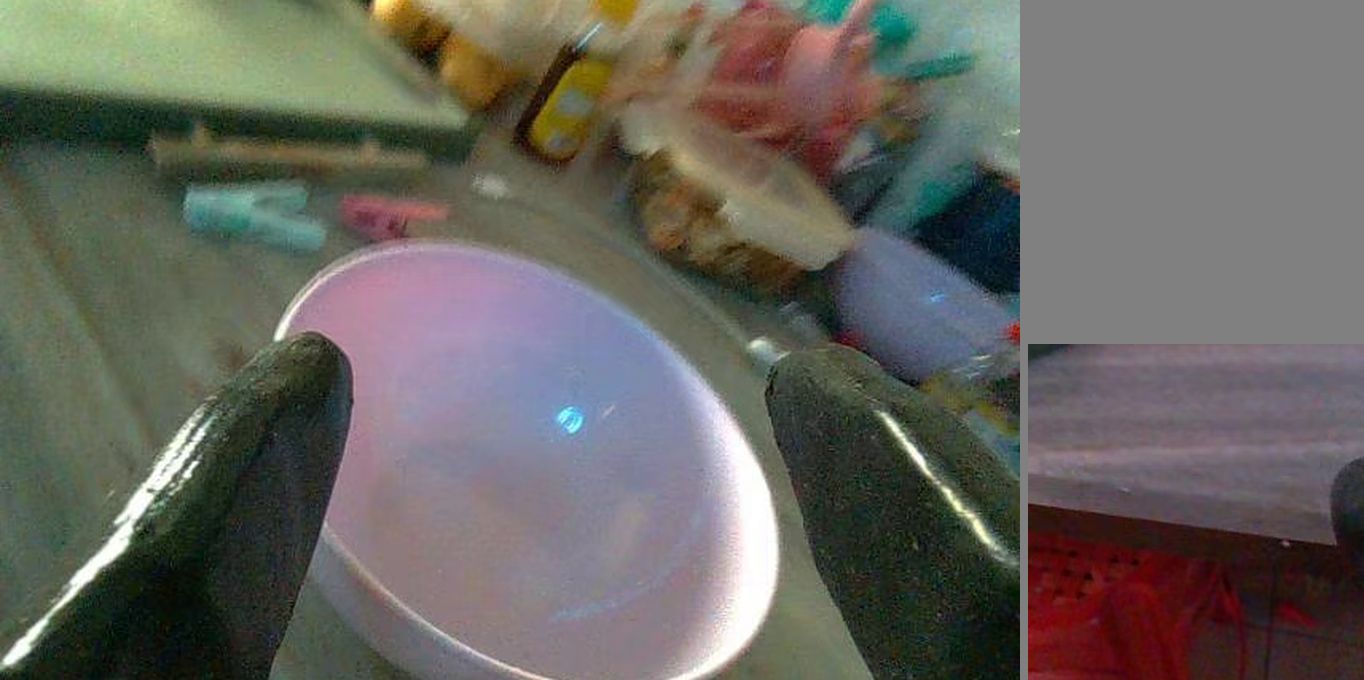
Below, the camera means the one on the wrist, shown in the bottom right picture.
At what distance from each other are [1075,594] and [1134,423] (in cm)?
27.9

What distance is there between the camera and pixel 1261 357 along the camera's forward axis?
0.544ft

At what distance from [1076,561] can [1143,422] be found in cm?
28.8

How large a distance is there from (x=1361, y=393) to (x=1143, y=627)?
30.3 cm

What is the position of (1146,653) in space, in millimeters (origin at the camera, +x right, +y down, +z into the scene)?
(-41, 113, 437)

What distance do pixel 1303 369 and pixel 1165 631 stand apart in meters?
0.306

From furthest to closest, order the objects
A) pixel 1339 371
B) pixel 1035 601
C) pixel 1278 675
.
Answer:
pixel 1278 675 > pixel 1035 601 > pixel 1339 371

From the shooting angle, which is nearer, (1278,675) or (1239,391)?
(1239,391)

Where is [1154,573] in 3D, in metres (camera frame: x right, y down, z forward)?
(-0.033, 0.046, 0.408)

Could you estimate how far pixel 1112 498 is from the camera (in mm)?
142

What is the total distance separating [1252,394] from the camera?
155 millimetres

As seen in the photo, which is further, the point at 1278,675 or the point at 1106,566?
the point at 1278,675

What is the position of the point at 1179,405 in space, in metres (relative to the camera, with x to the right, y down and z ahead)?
(-0.005, -0.031, 0.154)

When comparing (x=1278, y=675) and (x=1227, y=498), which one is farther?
(x=1278, y=675)

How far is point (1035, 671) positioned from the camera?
42.8cm

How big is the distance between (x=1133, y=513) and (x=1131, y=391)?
41 millimetres

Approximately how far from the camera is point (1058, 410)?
6.09 inches

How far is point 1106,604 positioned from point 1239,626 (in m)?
0.498

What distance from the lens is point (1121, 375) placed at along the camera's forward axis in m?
0.164

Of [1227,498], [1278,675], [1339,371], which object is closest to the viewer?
[1227,498]

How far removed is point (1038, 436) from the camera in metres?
0.148

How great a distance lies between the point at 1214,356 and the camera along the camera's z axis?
6.60 inches

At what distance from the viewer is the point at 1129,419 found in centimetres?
15.1
